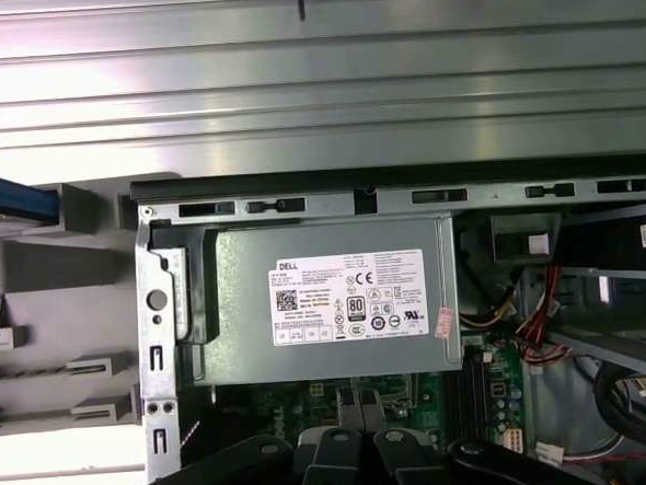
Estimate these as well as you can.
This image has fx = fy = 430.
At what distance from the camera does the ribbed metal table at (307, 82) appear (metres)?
It's 0.381 m away.
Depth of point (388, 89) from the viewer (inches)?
15.0 in, roughly.
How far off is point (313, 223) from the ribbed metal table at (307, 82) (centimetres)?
Roughly 21.2 cm in a straight line.
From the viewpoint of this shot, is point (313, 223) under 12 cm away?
no
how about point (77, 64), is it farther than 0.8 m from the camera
no
